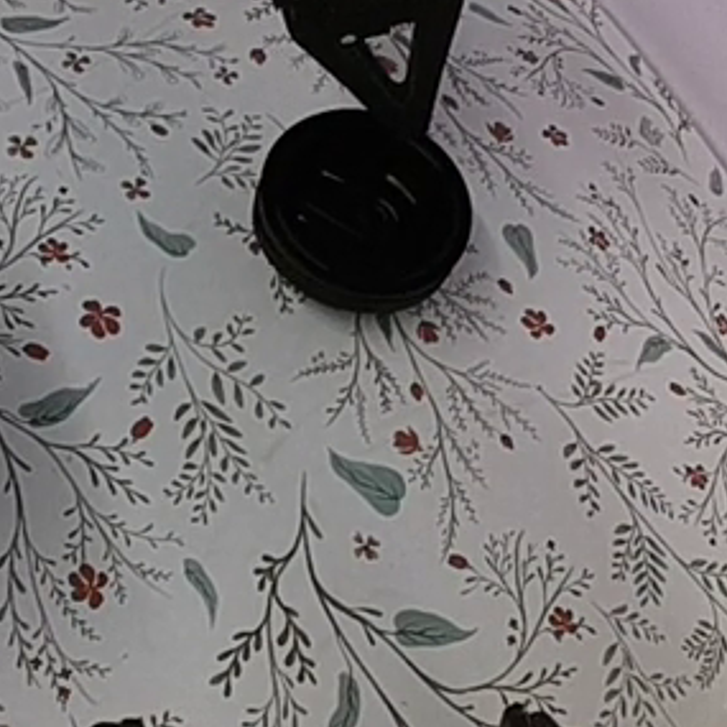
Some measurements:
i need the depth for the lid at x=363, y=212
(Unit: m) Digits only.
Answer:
0.367
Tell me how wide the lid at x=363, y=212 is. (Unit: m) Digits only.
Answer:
0.090
